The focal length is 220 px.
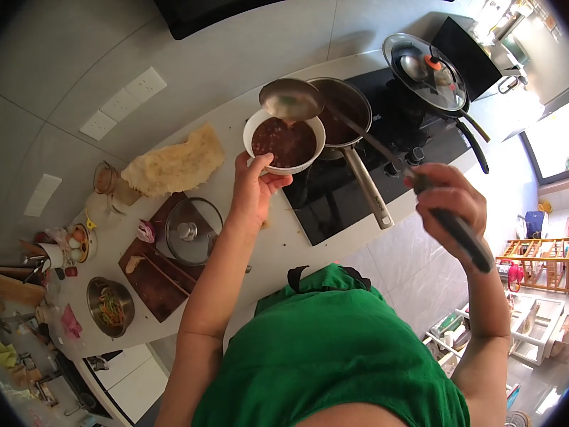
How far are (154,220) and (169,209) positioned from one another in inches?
2.39

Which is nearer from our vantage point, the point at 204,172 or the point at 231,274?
the point at 231,274

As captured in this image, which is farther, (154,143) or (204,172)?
(154,143)

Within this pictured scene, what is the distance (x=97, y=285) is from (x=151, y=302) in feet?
0.785

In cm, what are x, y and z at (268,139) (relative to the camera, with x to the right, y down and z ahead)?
(-3.0, -13.4, 38.5)

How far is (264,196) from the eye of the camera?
1.259 feet

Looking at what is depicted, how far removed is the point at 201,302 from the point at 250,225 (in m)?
0.141

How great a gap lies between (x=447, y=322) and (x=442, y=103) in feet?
5.358

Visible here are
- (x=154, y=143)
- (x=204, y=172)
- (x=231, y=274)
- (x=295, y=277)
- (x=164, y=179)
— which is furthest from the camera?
(x=154, y=143)

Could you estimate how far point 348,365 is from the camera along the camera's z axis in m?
0.174

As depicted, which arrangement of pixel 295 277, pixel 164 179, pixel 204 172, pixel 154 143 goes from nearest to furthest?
pixel 295 277
pixel 164 179
pixel 204 172
pixel 154 143

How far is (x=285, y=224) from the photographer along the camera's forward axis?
59.3cm

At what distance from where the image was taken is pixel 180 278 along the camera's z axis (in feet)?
1.889

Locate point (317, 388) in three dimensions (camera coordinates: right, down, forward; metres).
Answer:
(0.031, 0.165, 0.156)

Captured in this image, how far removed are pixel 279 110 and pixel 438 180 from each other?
24.2 cm

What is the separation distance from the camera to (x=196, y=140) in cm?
60.4

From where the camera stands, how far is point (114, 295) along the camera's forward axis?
1.790 feet

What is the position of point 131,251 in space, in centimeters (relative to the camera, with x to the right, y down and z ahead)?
(-49.5, 12.3, 57.4)

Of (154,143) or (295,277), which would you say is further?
(154,143)

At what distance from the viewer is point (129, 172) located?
0.493 m

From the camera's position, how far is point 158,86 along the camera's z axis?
0.415 meters

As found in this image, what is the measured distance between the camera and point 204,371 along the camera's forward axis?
0.657 ft

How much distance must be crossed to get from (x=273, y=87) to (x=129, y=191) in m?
0.601
